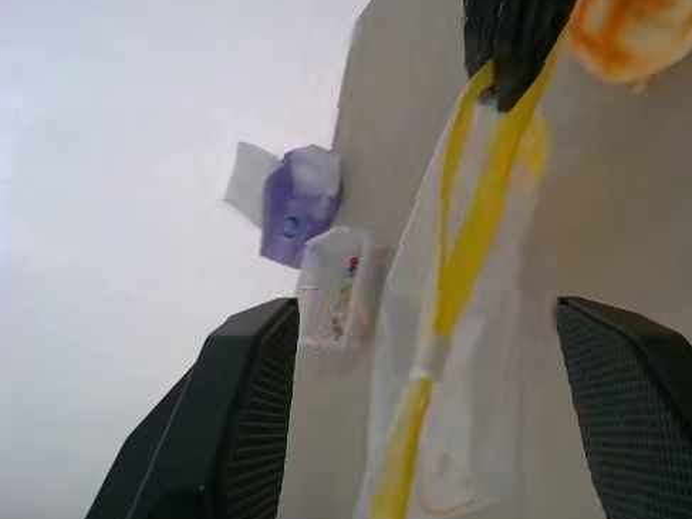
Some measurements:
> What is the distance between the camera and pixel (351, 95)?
771 mm.
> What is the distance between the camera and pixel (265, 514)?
75 mm.
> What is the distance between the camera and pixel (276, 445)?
81 mm.
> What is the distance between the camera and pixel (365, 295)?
487 mm.
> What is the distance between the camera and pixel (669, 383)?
68 mm.
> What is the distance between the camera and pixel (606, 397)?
83 mm.
